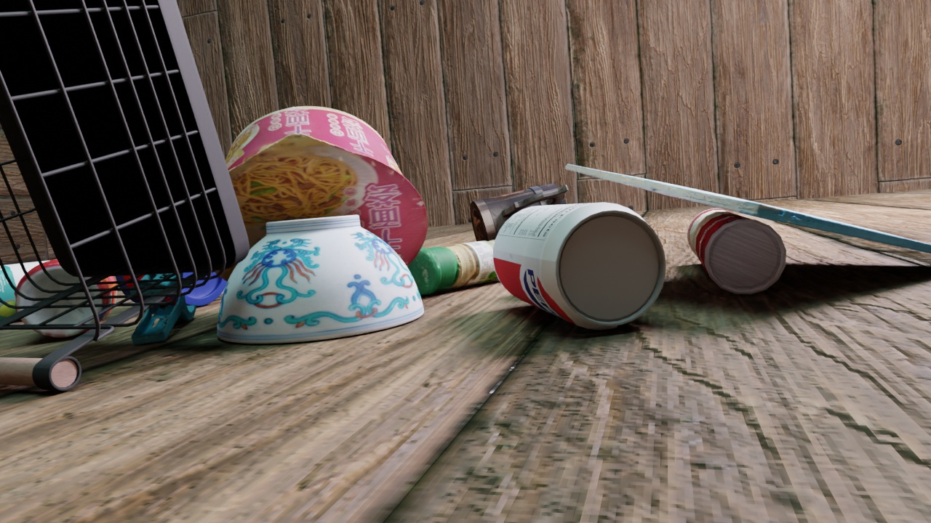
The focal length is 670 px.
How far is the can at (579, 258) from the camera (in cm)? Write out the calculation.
Edge pixels: (494, 266), (665, 266)
True span across the line of sight ~ 10.6 cm
Span in pixels = 665 - 494 = 171 px
Distance = focal length * true span / span in pixels = 670 * 10.6 / 171 = 41.5 cm
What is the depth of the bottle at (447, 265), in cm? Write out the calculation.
Edge pixels: (411, 273), (493, 262)
True span across the line of sight ~ 7.5 cm
Span in pixels = sqrt((493 - 411)**2 + (273 - 262)**2) = 83 px
Distance = focal length * true span / span in pixels = 670 * 7.5 / 83 = 60.5 cm
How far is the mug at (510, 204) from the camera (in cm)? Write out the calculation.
Edge pixels: (471, 222), (566, 200)
True span across the line of sight ~ 12.1 cm
Span in pixels = sqrt((566 - 471)**2 + (222 - 200)**2) = 98 px
Distance = focal length * true span / span in pixels = 670 * 12.1 / 98 = 82.7 cm
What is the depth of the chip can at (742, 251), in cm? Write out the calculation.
Edge pixels: (690, 247), (785, 247)
True span across the line of sight ~ 7.7 cm
Span in pixels = 785 - 690 = 95 px
Distance = focal length * true span / span in pixels = 670 * 7.7 / 95 = 54.3 cm
